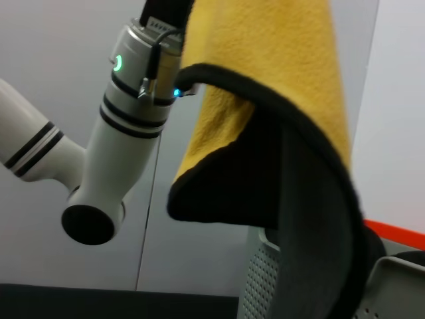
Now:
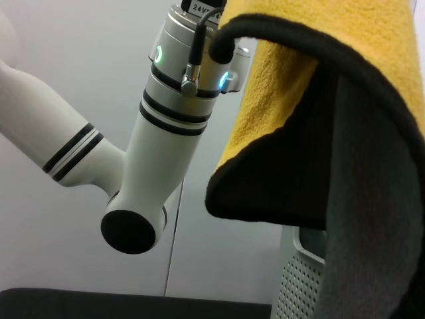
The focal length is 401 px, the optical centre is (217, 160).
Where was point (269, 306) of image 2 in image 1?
[237, 298]
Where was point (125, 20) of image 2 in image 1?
[95, 17]
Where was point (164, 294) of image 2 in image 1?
[135, 289]
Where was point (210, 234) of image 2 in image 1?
[181, 229]
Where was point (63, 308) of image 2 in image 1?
[32, 303]
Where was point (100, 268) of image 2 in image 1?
[70, 264]
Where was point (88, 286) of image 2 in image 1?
[58, 281]
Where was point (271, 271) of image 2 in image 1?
[240, 264]
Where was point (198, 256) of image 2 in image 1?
[169, 250]
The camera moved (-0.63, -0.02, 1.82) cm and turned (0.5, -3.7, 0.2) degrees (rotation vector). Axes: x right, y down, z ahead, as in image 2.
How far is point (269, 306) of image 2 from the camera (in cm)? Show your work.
Same point in image 1: (237, 298)
Lens distortion: small
Corrected for the turn = (237, 298) rotated by (-0.5, 3.7, -0.2) degrees = (264, 303)
Parallax in x = 264 − 269 = -5 px, too small to triangulate
Depth by eye ≈ 78.0 cm
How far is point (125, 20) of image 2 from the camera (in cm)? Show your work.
Same point in image 1: (95, 17)
Lens distortion: small
Corrected for the turn = (95, 17) rotated by (-0.5, 3.7, -0.2) degrees = (123, 24)
Parallax in y = 24 − 20 = 4 px, too small to triangulate
Depth by eye ≈ 69.6 cm
